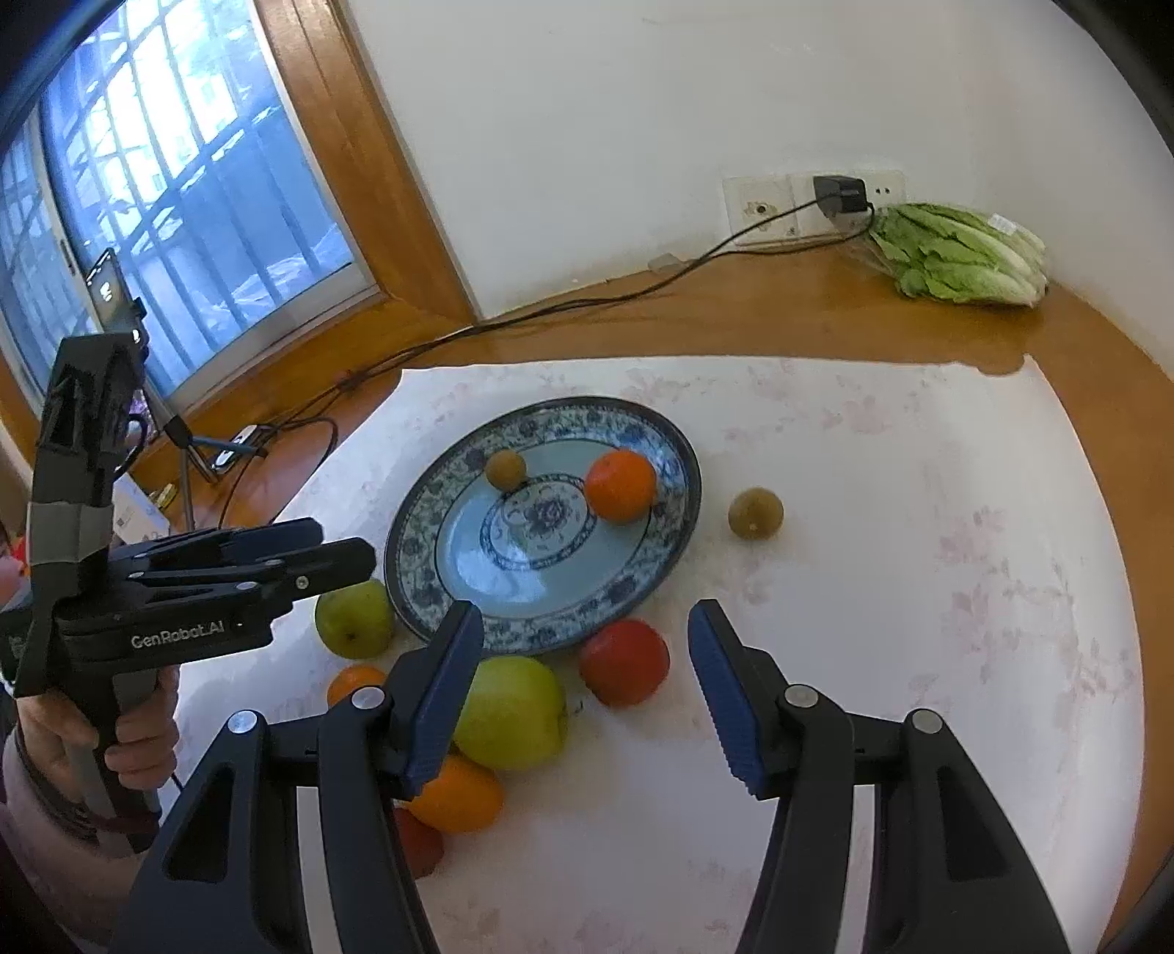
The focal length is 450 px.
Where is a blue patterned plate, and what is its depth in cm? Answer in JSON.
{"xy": [544, 571], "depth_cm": 21.7}
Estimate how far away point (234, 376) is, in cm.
55.3
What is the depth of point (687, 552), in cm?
20.5
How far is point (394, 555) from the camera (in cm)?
23.6
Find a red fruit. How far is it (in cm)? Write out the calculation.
Pixel: (625, 657)
Edges: (591, 690), (659, 635)
Apparent size = √((659 − 591)² + (690 − 635)²) = 87 px
Physical size ≈ 3.1 cm
Distance = focal length × physical size / apparent size = 450 × 3.1 / 87 = 16.0 cm
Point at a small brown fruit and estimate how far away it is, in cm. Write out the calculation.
Pixel: (756, 511)
Edges: (755, 487), (755, 539)
Apparent size = 539 − 487 = 52 px
Physical size ≈ 2.3 cm
Distance = focal length × physical size / apparent size = 450 × 2.3 / 52 = 19.9 cm
